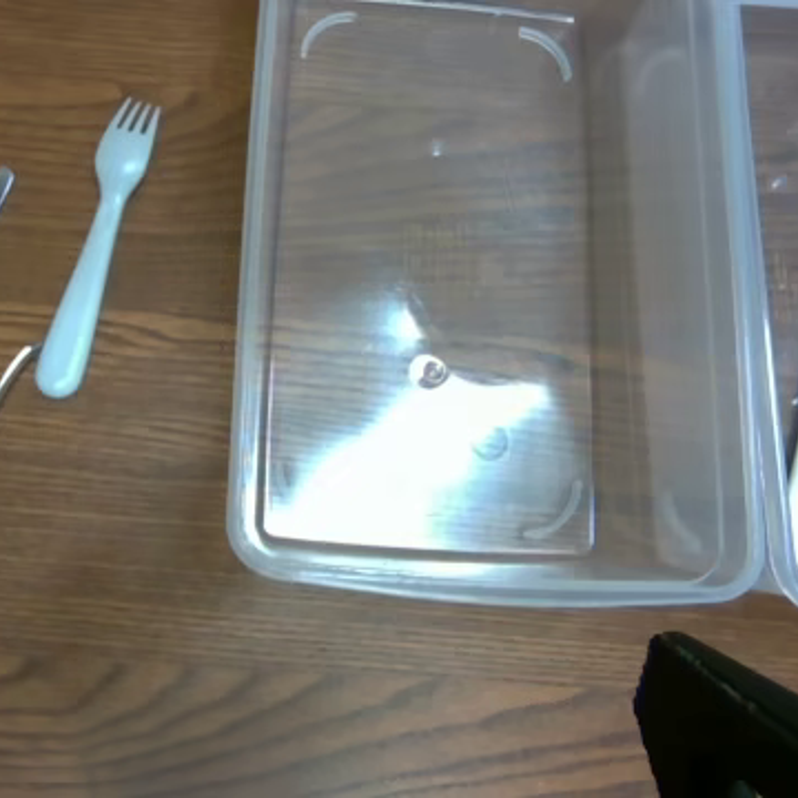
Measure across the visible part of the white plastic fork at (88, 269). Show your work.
Physical span ≈ 15.8 cm
Opposite edges: (50, 396), (139, 103)
Span in pixels = √((139 − 50)² + (396 − 103)²) = 306 px
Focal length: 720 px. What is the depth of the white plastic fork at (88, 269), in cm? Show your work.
Distance from the camera = focal length × physical span ÷ span in pixels = 720 × 15.8 ÷ 306 = 37.2 cm
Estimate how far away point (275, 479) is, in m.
0.34
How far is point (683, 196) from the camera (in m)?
0.30
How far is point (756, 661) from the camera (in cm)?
33.4
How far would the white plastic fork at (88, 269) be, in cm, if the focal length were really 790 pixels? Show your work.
Distance from the camera = focal length × physical span ÷ span in pixels = 790 × 15.8 ÷ 306 = 40.8 cm
